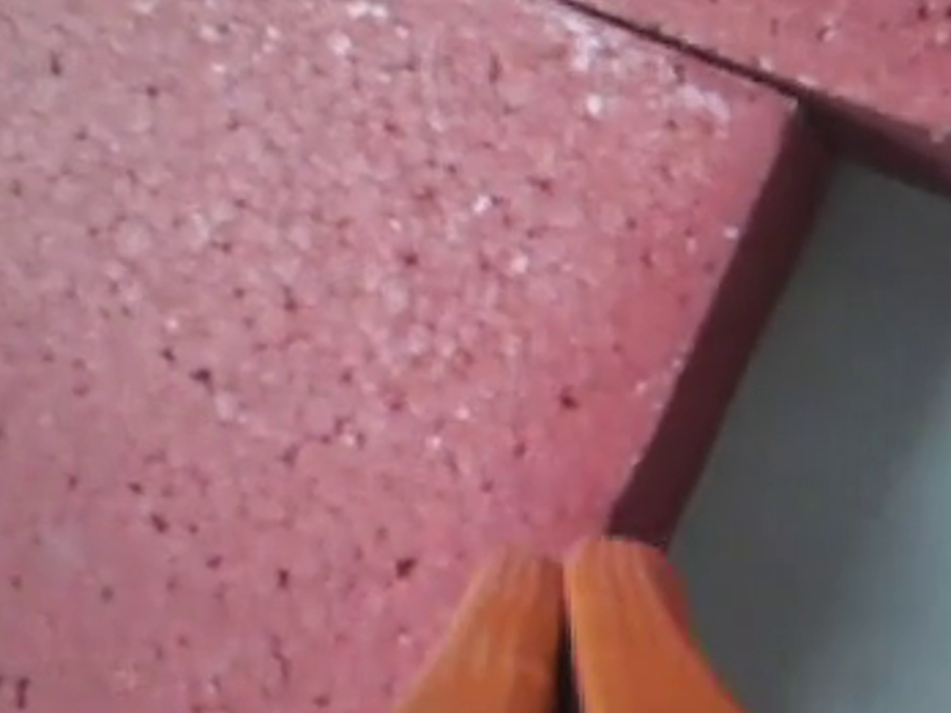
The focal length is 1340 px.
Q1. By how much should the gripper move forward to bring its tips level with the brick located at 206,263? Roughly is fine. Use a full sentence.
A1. Ignoring sideways offset, the brick located at 206,263 is ahead of the fingertips along the gripper's pointing direction by 0.04m.

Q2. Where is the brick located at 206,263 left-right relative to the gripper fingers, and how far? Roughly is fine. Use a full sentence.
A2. For the fingers to line up with the brick located at 206,263, the hand should shift 0.04m left.

